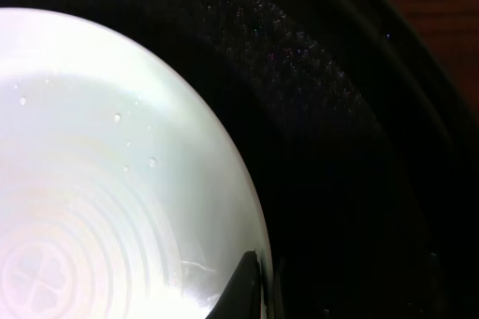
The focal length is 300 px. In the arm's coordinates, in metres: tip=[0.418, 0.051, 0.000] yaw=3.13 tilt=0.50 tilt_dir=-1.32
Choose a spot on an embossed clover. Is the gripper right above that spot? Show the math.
Embossed clover: at (36, 275)
Spot straight below the gripper: (266, 270)
Error right in the image ≈ -0.090 m
Error up in the image ≈ -0.007 m
Image right, in the arm's axes = (cos(yaw), sin(yaw)) = (cos(3.13), sin(3.13)) = (-1.000, 0.012)
Image up, in the arm's axes = (-sin(yaw), cos(yaw)) = (-0.012, -1.000)
Move = error right * image right + error up * image up = -0.090 * (-1.000, 0.012) + (-0.007) * (-0.012, -1.000) = (0.090, 0.006) m
New position = tip + move = (0.418, 0.051) + (0.090, 0.006) = (0.508, 0.057) m
Distance to move = sqrt(0.090^2 + 0.006^2) = 0.090 m
Lined up (within 0.02 m)? 0.090 >= 0.02, so no
